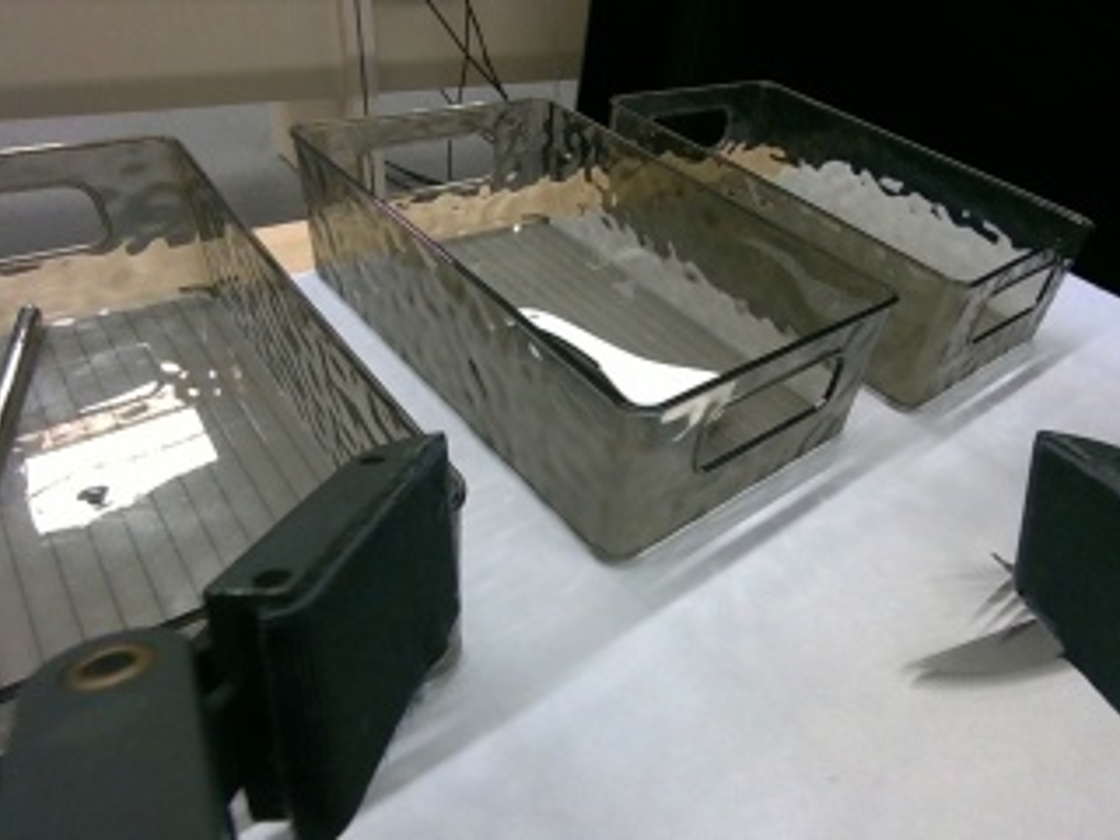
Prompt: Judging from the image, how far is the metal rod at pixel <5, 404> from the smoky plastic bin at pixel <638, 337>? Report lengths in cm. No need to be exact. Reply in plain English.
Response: About 27 cm.

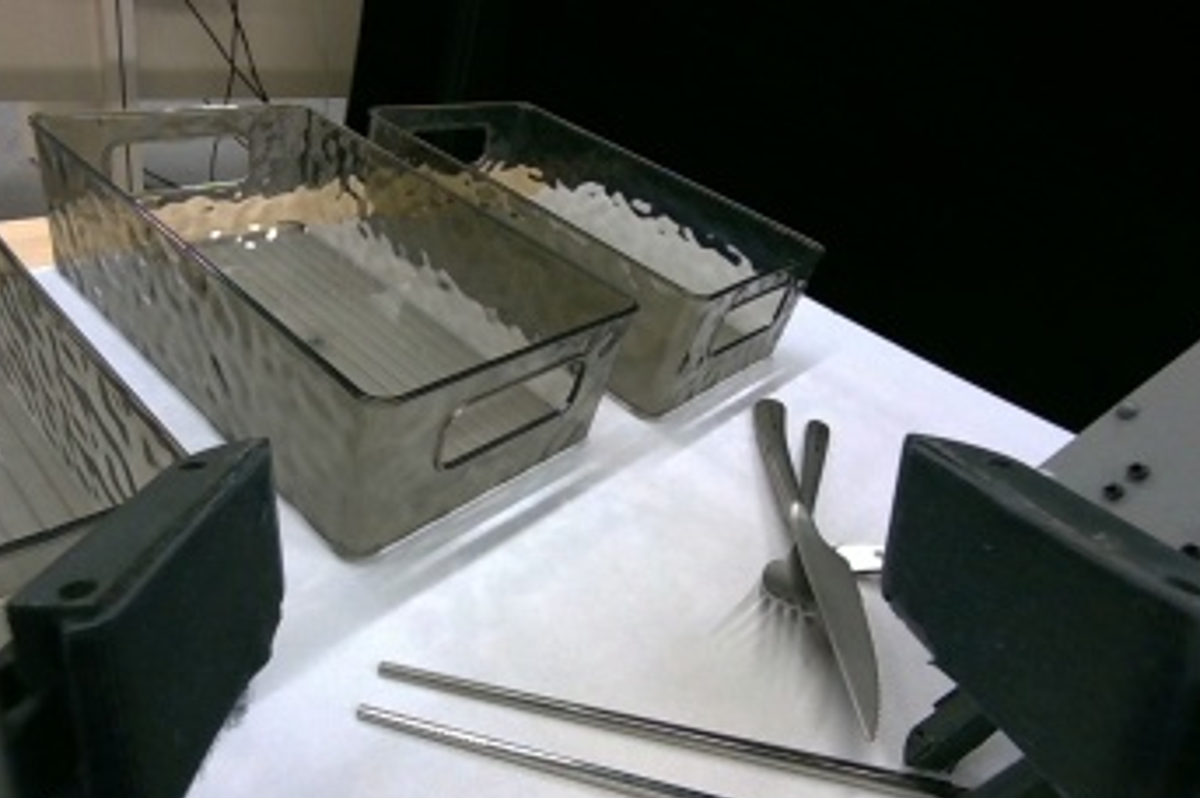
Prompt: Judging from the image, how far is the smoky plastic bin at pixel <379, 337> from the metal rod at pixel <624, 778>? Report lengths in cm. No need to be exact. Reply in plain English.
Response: About 25 cm.

